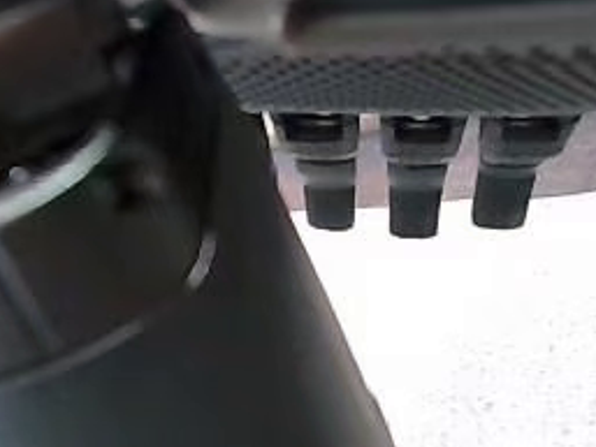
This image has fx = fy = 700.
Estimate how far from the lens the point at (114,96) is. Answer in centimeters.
Maybe 6.2 cm.

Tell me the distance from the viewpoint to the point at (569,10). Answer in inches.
Around 2.2 in.

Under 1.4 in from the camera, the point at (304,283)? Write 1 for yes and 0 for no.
0

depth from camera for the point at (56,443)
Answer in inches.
Roughly 2.6 in.

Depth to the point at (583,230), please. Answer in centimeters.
Depth: 79.4 cm.

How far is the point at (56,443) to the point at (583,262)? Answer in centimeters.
Best guess: 77.1 cm.

